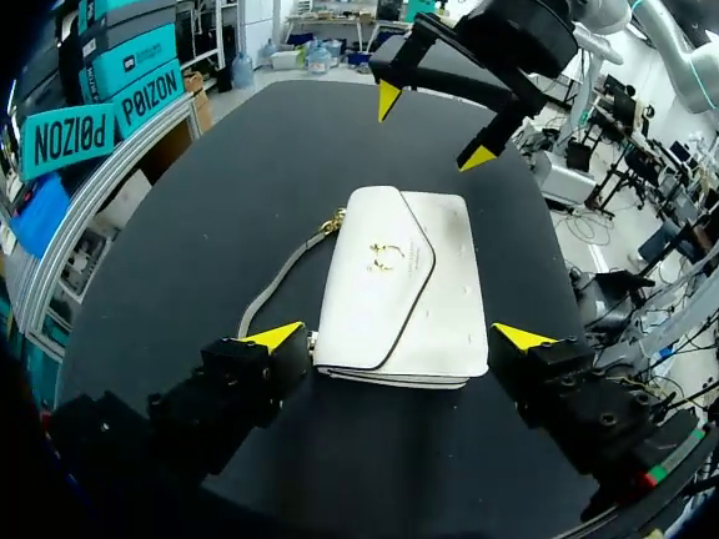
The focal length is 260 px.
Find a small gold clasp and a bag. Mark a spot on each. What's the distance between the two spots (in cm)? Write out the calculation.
Small gold clasp: pixel (387, 255), depth ≈ 23.1 cm
Bag: pixel (406, 290), depth ≈ 21.1 cm
Offset across the image ≈ 3.1 cm
Depth offset = 23.1 − 21.1 = 2.0 cm
Total distance = √(offset across the image² + depth offset²) = √(3.1² + 2.0²) = 3.7 cm
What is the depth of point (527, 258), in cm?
33.3
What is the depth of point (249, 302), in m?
0.236
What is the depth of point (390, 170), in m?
0.410
